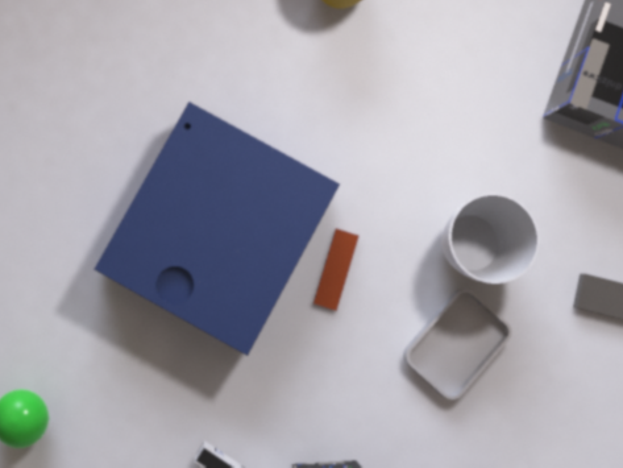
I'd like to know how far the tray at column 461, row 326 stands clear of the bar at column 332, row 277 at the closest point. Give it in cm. 6.0
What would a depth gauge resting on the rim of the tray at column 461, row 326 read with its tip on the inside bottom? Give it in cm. 1.2
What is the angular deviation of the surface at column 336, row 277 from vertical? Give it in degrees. 90
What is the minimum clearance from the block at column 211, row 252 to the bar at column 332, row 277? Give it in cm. 1.6
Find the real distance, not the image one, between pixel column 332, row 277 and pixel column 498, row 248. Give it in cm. 13.1
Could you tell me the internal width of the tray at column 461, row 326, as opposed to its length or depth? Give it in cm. 4.8
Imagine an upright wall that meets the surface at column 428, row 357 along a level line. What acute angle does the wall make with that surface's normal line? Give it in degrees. 0
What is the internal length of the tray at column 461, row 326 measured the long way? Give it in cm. 7.0
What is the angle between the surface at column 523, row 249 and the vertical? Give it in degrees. 6
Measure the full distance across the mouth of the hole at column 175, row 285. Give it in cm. 2.7
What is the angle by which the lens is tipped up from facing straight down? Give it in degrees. 6
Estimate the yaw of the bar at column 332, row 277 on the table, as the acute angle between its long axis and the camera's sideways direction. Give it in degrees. 73
